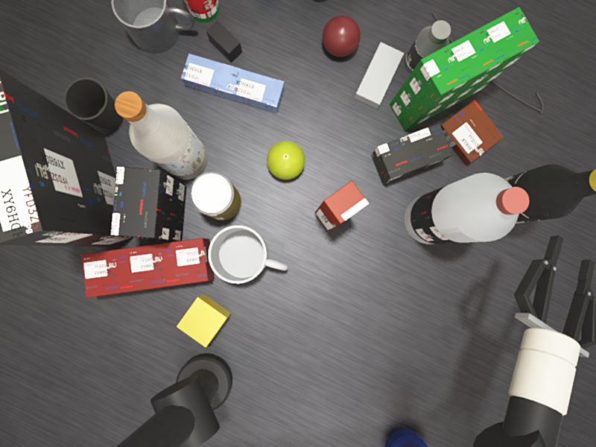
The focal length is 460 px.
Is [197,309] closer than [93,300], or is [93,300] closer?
[197,309]

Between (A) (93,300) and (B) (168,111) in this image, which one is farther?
(A) (93,300)

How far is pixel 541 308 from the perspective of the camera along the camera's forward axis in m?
0.53

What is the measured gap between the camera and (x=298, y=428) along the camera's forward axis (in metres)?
0.79

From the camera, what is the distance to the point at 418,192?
0.82 metres

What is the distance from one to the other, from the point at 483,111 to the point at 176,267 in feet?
1.93

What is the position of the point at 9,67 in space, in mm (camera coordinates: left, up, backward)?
(512, 277, -816)

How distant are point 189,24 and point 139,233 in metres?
0.38

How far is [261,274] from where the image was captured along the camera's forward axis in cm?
80.6

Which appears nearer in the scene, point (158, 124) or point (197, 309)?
point (158, 124)

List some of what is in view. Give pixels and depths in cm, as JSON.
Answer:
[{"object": "box", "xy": [471, 132], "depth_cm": 80.3}, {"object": "bottle", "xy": [428, 43], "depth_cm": 73.2}, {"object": "block", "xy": [224, 41], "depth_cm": 78.8}]

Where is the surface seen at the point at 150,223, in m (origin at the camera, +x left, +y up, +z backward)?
(0.204, -0.001, -0.637)

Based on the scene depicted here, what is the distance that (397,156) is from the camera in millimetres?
757

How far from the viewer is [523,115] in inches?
32.84

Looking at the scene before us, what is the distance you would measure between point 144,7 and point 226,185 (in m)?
0.39

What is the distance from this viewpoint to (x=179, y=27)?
0.80 meters

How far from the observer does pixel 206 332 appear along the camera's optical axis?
2.431ft

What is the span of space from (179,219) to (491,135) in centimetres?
55.8
